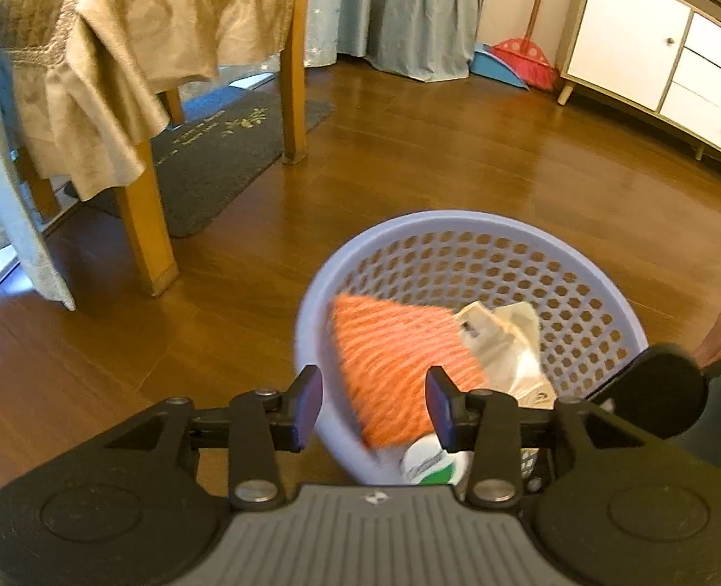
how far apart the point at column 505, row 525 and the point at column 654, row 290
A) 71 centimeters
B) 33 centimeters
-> A) 71 centimeters
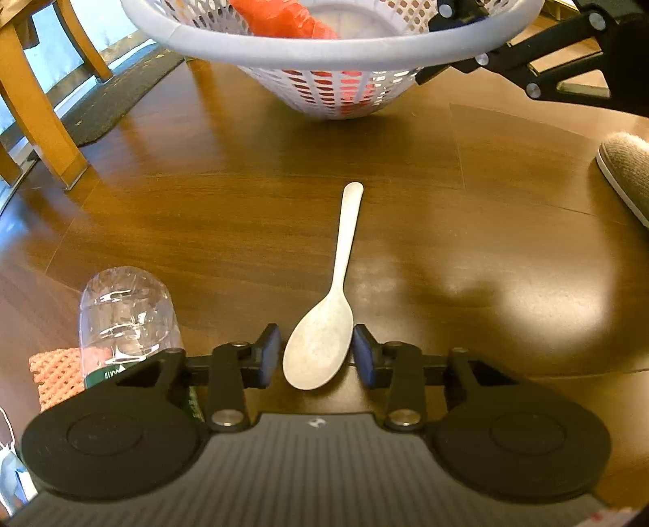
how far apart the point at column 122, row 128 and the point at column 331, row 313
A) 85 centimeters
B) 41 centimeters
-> B) 41 centimeters
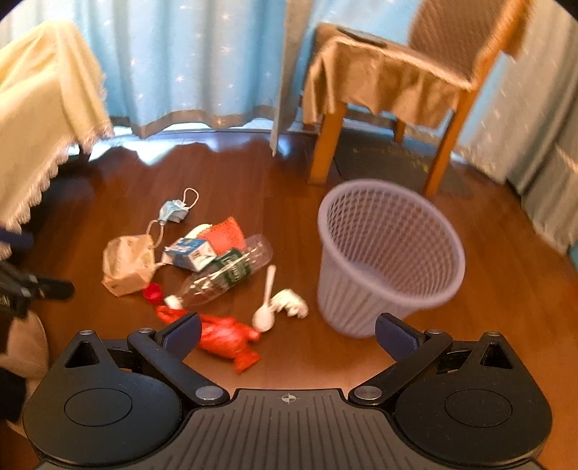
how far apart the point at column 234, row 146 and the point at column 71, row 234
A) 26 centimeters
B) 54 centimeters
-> B) 54 centimeters
